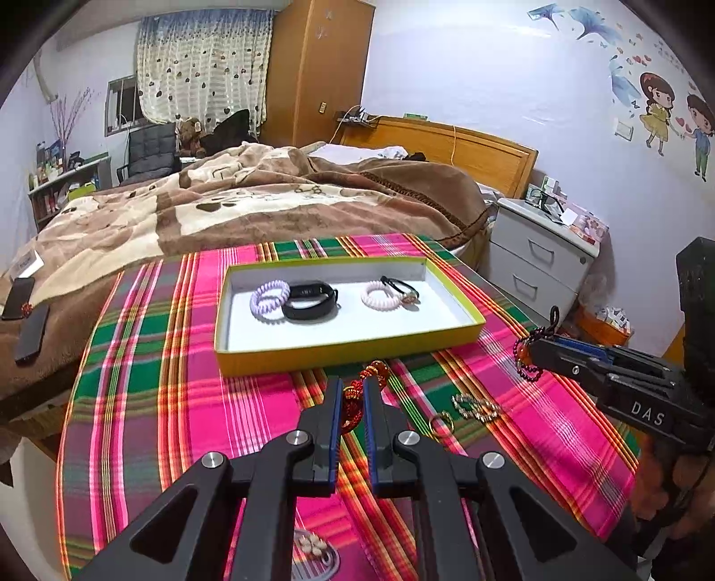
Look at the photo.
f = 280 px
The distance between the lens and the yellow-rimmed box near 344,352 is 9.6 inches.
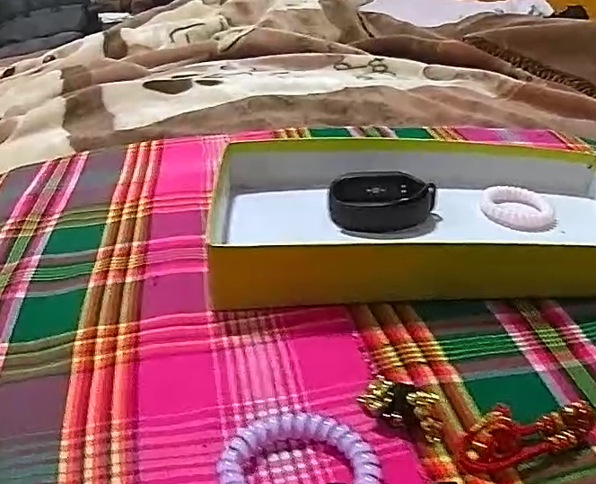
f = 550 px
The distance between the lens and the plaid tablecloth near 63,374 is 8.5 inches.
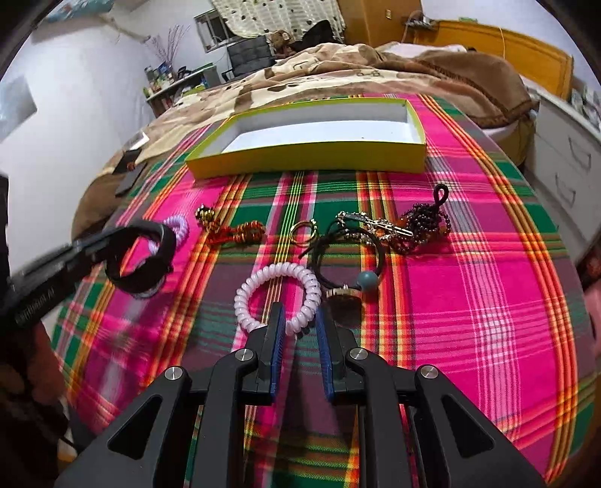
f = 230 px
The distance between the lens and the teal bead near 365,280 is 5.1 inches.
